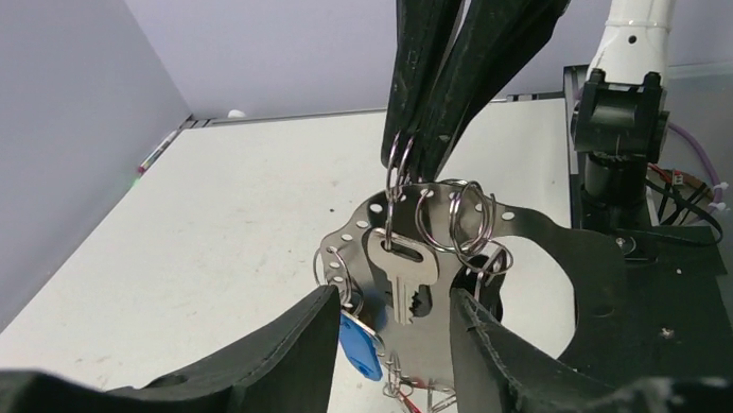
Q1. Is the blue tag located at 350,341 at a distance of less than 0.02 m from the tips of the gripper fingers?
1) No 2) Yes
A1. 1)

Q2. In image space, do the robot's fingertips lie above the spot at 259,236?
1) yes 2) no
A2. 2)

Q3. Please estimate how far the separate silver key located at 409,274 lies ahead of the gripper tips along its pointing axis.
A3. 0.006 m

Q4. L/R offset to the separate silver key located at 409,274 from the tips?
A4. 0.005 m right

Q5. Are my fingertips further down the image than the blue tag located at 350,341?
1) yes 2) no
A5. 2)

